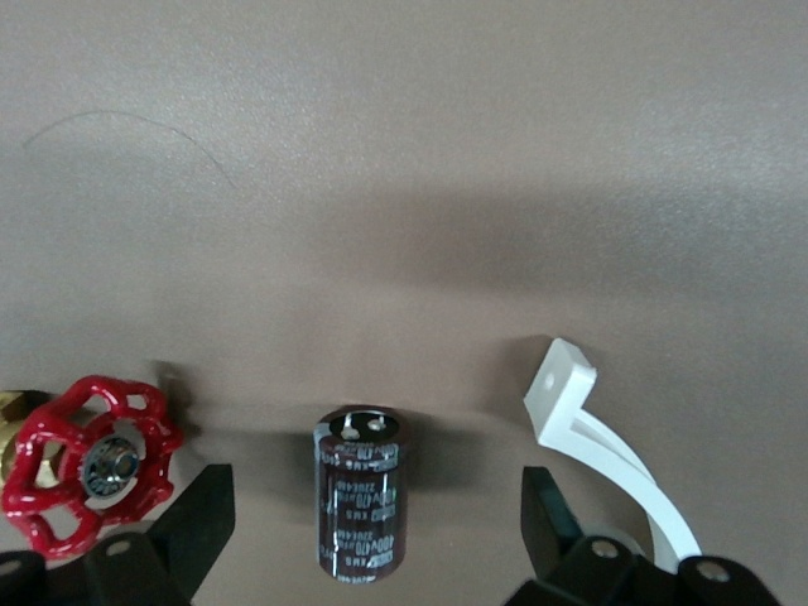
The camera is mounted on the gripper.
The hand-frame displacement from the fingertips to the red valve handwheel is 7.8 cm left, 2.2 cm up and 2.9 cm back.
